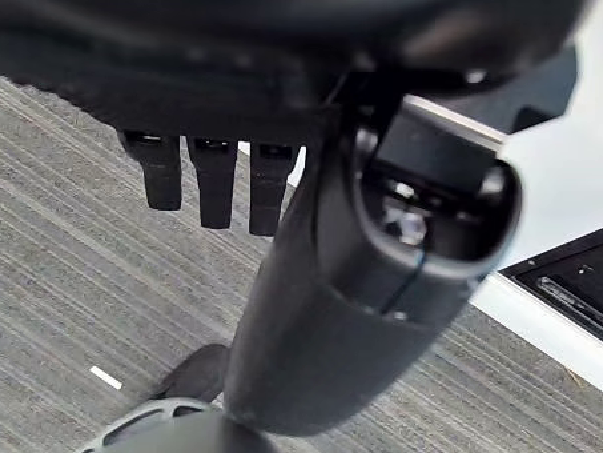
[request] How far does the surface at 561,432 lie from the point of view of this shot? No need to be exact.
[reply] 62 cm.
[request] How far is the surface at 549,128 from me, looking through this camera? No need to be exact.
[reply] 37 cm.
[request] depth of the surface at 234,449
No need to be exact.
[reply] 9 cm.
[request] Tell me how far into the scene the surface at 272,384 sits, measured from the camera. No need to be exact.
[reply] 8 cm.
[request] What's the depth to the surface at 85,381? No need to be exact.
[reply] 54 cm.
